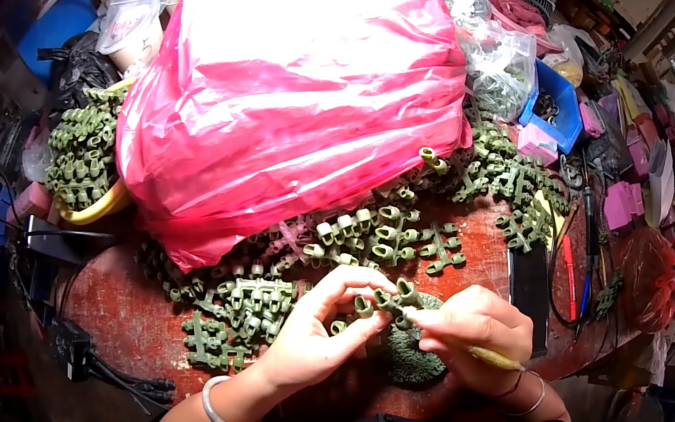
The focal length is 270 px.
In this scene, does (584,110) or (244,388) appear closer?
(244,388)

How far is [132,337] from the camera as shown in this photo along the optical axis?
0.862 feet

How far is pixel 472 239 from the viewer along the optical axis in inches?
12.93

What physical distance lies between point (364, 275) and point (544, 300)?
30.0 cm

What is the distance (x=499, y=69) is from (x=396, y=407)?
1.718ft

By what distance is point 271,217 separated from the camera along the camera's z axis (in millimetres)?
244

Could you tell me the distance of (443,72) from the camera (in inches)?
9.84

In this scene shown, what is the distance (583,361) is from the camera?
0.863 feet

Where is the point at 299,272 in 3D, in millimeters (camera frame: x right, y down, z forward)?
(-43, 68, 298)

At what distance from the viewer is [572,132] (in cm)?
34.8

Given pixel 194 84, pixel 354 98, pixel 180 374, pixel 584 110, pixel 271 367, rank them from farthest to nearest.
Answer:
pixel 584 110 > pixel 180 374 > pixel 354 98 > pixel 271 367 > pixel 194 84

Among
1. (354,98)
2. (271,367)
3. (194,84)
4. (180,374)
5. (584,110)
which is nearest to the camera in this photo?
(194,84)

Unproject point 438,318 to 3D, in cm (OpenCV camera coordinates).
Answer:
(6.5, 6.9, 15.9)

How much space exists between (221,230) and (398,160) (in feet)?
0.600

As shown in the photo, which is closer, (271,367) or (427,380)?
(271,367)

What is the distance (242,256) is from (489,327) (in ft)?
0.827

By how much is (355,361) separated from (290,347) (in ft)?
0.380

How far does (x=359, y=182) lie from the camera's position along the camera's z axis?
25.4 centimetres

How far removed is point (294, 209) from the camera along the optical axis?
24.5 cm

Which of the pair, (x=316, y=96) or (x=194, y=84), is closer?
(x=194, y=84)

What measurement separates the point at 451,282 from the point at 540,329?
0.166 meters

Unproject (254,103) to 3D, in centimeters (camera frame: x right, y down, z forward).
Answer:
(-6.5, -8.4, 19.4)

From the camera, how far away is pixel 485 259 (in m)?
0.320
